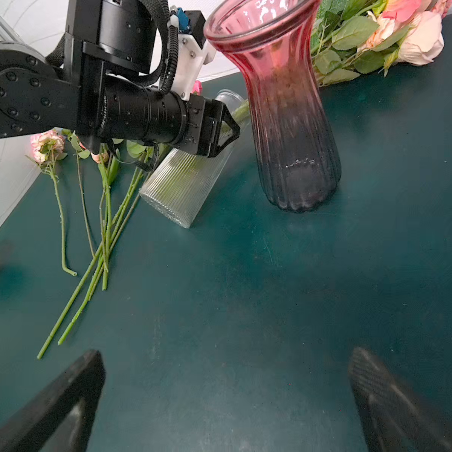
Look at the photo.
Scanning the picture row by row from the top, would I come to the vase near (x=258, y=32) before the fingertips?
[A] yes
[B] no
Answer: A
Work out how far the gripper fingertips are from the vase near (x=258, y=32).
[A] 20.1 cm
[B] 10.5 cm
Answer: A
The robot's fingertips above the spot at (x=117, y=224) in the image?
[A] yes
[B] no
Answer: B
